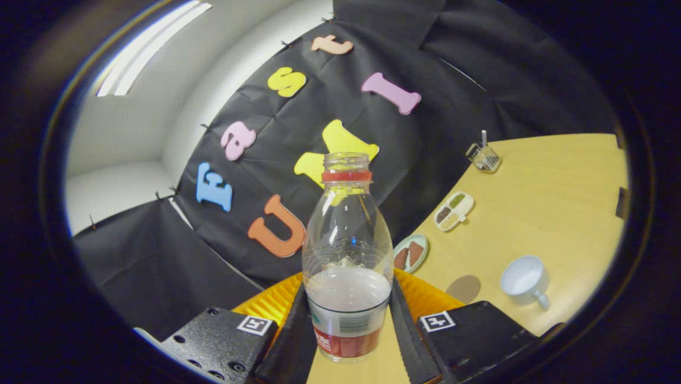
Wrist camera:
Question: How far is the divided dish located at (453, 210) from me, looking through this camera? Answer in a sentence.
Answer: Relative to the camera, the divided dish located at (453, 210) sits at a depth of 63.5 cm.

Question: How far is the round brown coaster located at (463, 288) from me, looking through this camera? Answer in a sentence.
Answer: Relative to the camera, the round brown coaster located at (463, 288) sits at a depth of 33.3 cm.

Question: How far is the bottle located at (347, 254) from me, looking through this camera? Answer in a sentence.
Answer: Relative to the camera, the bottle located at (347, 254) sits at a depth of 9.7 cm.

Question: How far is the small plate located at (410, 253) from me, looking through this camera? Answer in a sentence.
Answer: Relative to the camera, the small plate located at (410, 253) sits at a depth of 62.2 cm.

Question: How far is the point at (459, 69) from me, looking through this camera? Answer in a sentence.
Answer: Relative to the camera, the point at (459, 69) sits at a depth of 70.9 cm.

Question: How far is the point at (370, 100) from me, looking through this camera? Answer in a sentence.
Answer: Relative to the camera, the point at (370, 100) sits at a depth of 85.0 cm.

